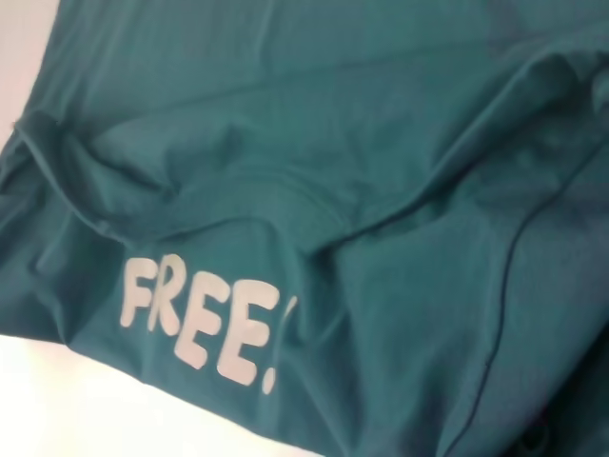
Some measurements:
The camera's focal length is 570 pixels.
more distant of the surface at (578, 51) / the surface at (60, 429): The surface at (60, 429).
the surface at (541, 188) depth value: 22.1 centimeters.
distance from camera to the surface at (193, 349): 33.7 centimeters.
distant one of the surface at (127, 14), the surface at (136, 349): The surface at (127, 14).
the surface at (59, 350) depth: 45.3 centimeters.
